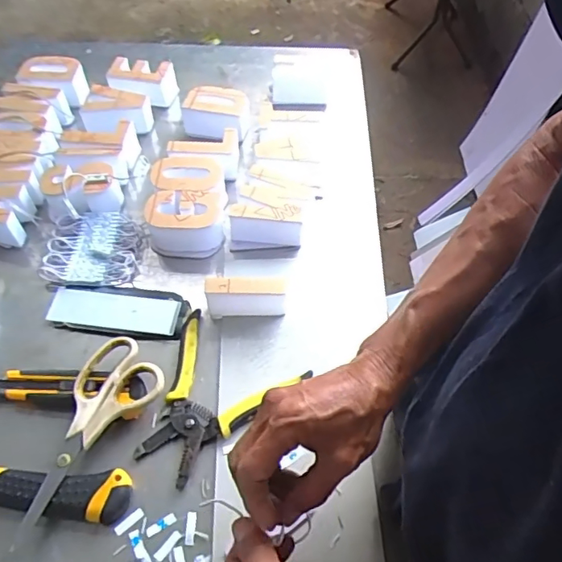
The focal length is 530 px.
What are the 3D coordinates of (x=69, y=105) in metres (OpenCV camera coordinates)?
(-0.292, -0.243, 0.728)

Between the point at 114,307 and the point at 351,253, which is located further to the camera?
the point at 351,253

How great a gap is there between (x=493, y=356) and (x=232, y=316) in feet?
1.030

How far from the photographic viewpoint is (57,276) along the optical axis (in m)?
0.574

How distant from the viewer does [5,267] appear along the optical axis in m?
0.603

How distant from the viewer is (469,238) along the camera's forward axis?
39.9 centimetres

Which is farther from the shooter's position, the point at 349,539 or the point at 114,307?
the point at 114,307

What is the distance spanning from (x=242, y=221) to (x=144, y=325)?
0.155m

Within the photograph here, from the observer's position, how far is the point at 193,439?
1.562ft

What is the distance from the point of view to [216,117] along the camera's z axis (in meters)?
0.687

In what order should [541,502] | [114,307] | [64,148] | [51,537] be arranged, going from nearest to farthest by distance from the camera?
[541,502]
[51,537]
[114,307]
[64,148]

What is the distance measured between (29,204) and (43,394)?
236 mm

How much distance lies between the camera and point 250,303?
1.773 feet

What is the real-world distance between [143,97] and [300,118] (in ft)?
0.704

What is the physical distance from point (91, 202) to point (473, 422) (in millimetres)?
490

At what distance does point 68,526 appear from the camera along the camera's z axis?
1.446ft

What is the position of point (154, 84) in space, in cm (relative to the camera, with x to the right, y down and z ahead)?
(-17.4, -27.2, 72.9)

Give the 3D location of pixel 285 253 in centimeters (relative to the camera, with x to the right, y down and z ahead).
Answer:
(0.5, -3.2, 61.3)

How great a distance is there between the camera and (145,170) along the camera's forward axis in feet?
2.143

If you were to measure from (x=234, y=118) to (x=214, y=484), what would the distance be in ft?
1.478

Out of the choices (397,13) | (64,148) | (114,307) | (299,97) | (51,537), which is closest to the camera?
(51,537)

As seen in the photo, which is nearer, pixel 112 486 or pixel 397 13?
pixel 112 486

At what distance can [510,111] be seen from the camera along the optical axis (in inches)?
66.87
